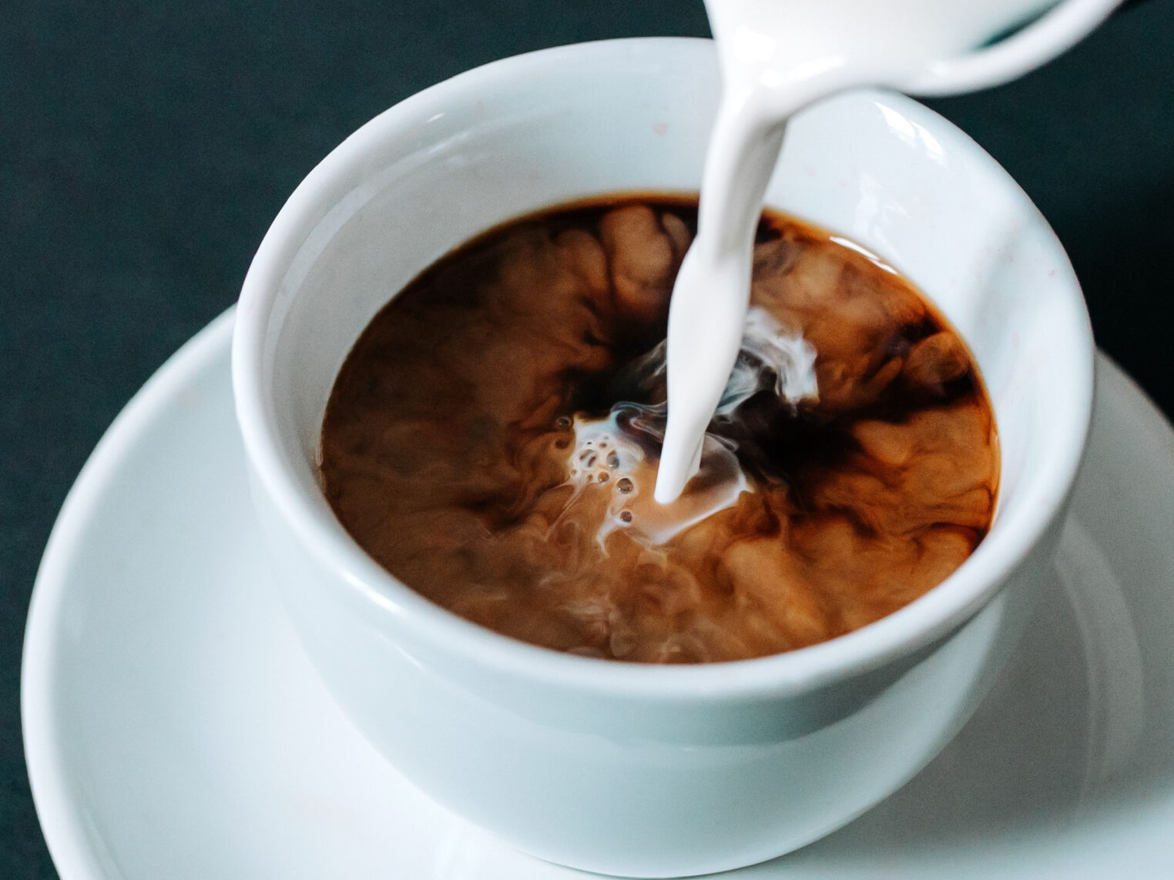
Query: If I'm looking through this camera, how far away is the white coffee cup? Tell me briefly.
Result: The estimated depth of the white coffee cup from the camera is 29.4cm.
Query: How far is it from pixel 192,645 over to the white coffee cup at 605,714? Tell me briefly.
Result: The Euclidean distance from pixel 192,645 to the white coffee cup at 605,714 measures 7.8cm.
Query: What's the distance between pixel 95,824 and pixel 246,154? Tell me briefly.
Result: The distance separating pixel 95,824 and pixel 246,154 is roughly 13.7cm.
